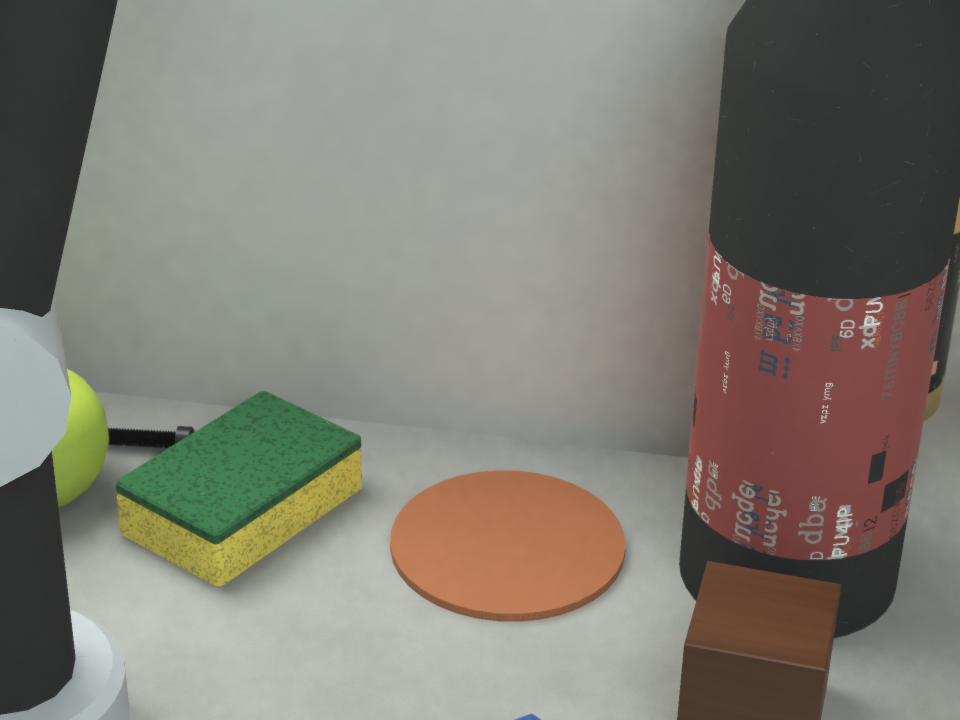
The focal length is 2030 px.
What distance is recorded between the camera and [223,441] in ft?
2.792

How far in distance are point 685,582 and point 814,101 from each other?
0.229 meters

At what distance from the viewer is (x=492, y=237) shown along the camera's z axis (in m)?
0.854

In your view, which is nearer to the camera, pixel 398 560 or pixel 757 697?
pixel 757 697

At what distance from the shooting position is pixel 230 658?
77.8 cm

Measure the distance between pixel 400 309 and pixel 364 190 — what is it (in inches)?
2.30

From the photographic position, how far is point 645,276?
2.795 ft

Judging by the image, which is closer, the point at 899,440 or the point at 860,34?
the point at 860,34

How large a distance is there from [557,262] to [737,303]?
0.459ft

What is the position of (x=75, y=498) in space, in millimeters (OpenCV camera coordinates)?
(-172, 59, 863)

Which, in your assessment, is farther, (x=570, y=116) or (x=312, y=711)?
(x=570, y=116)

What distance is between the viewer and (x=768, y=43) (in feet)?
2.237

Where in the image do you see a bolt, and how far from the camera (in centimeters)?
[148, 437], 88.8 centimeters

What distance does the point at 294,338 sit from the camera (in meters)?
0.898

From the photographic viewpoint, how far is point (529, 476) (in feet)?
2.872

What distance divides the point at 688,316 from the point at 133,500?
0.243 meters

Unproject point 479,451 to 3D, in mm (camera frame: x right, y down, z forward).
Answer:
(0, 40, 898)

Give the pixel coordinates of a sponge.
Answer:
(239, 487)

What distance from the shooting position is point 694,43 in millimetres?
793
